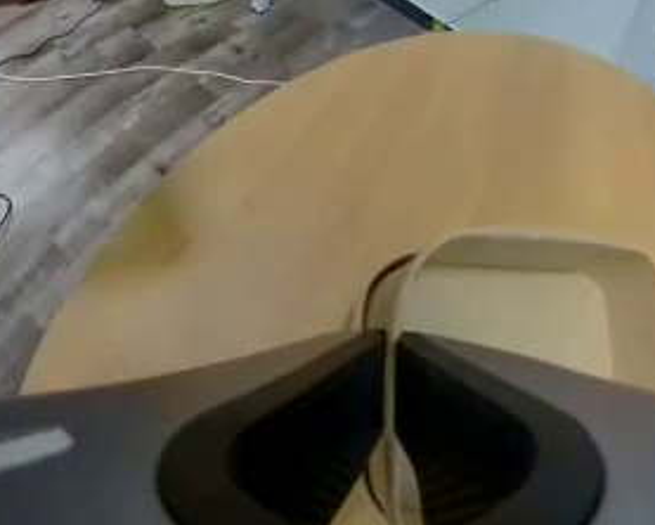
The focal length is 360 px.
**Question:** Let me know the depth of the container at (542, 306).
A) 16.0 centimeters B) 7.7 centimeters
**Answer:** A

**Question:** Let me know the depth of the spot at pixel (377, 39).
A) 228.7 centimeters B) 129.4 centimeters C) 404.4 centimeters
**Answer:** B

**Question:** distance from camera to the spot at pixel (183, 183)?
A) 29.2 centimeters B) 44.8 centimeters C) 19.0 centimeters D) 68.9 centimeters
**Answer:** C

**Question:** What distance is the spot at pixel (247, 102) from the camera at?
A) 211.4 centimeters B) 107.4 centimeters
**Answer:** B

**Question:** The spot at pixel (419, 459) is how far from the camera?
A) 22.1 centimeters B) 11.1 centimeters
**Answer:** B

**Question:** Estimate depth: the spot at pixel (559, 72).
A) 29.5 centimeters B) 14.5 centimeters C) 20.7 centimeters D) 10.1 centimeters
**Answer:** A

**Question:** Where along the depth axis is the spot at pixel (164, 50), counting from the camera?
A) 106.1 centimeters B) 51.6 centimeters C) 25.1 centimeters D) 217.9 centimeters
**Answer:** A

**Question:** If you measured straight from the spot at pixel (377, 39) to the spot at pixel (419, 459) with a ruler, what would you get?
A) 265.2 centimeters B) 91.1 centimeters C) 53.4 centimeters D) 155.4 centimeters
**Answer:** D

